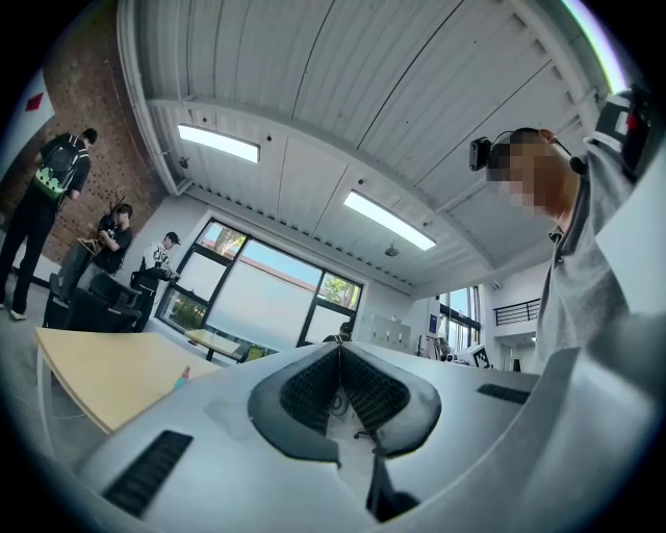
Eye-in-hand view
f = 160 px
The depth of the spot at <269, 195> is 229 centimeters.
Looking through the camera, the spot at <256, 313> is about 263 centimeters away.
Looking through the camera, the spot at <265, 263> is about 298 centimeters away.
Between the spot at <429, 296> and the spot at <412, 220>, the one lying at greater depth is the spot at <429, 296>.
The spot at <479, 267> appears at a camera distance of 209 centimeters.
Along the camera's viewing axis, the spot at <288, 305> is 291 centimeters out.
